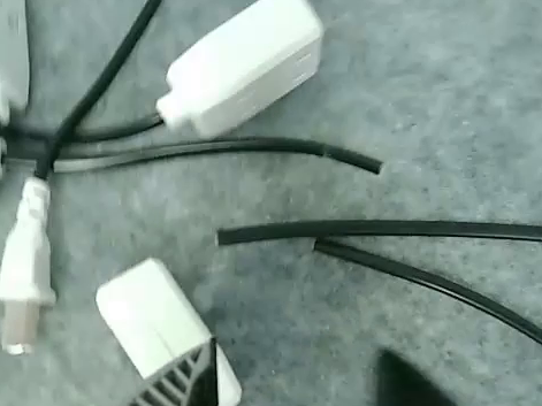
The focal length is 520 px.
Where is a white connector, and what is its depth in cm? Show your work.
Location: (262, 52)
Edge pixels: (164, 119), (317, 17)
Size in the image = √((317 - 164)² + (119 - 17)²) = 184 px
Actual size ≈ 5.0 cm
Depth = focal length × actual size / size in the image = 520 × 5.0 / 184 = 14.1 cm
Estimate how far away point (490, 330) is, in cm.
15.4
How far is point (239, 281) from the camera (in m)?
0.16
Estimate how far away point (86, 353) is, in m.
0.15
